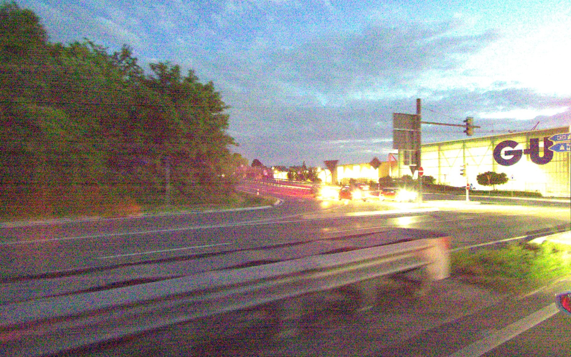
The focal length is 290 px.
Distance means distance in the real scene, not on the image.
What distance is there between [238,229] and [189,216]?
6342 mm

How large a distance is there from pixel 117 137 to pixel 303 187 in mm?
45025

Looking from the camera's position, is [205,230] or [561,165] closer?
[205,230]

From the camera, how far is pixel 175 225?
11.4 meters

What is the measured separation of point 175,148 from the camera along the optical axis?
2091 centimetres

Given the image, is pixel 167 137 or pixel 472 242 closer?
pixel 472 242

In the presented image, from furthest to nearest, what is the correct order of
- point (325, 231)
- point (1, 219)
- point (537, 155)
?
1. point (537, 155)
2. point (1, 219)
3. point (325, 231)

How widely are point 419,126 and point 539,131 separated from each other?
171 ft

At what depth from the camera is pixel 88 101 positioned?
75.8 ft

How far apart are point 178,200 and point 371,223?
50.0 feet

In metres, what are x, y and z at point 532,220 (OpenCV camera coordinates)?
(10.35, 1.62, 12.37)

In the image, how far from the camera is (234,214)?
17231 mm

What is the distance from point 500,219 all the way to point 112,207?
20.6m

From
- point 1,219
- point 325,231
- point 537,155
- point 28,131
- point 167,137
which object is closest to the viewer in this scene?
point 325,231

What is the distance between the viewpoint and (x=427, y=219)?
1288 centimetres

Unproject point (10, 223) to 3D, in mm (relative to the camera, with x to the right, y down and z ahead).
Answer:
(-11529, 1705, 12200)

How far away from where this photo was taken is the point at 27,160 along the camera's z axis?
48.1ft

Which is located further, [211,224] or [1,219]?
[1,219]

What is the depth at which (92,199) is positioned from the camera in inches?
702

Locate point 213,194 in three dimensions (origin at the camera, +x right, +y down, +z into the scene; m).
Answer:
(-6.44, 1.19, 25.58)

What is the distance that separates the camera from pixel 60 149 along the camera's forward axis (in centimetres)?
1602

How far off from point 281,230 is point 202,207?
14.3 metres

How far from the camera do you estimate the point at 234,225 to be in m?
11.1
